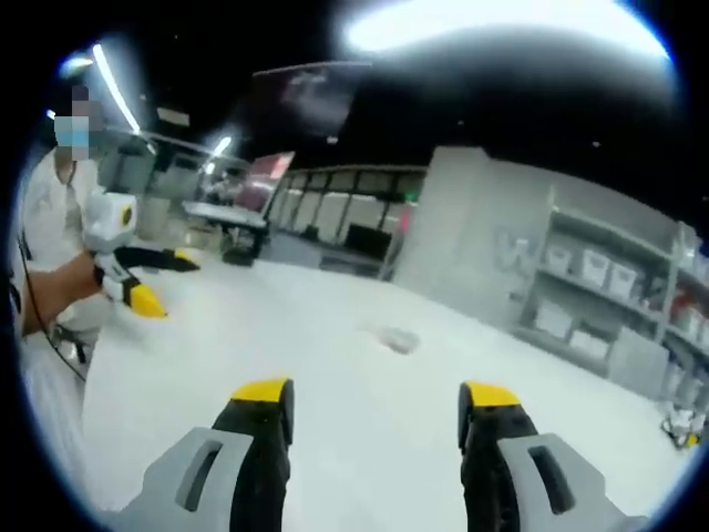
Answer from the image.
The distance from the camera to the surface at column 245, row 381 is eight inches.
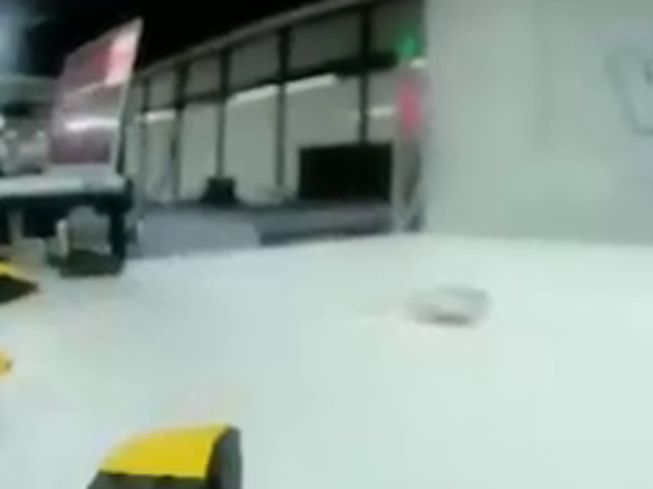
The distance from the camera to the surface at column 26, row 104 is one hundred fifty-nine inches.
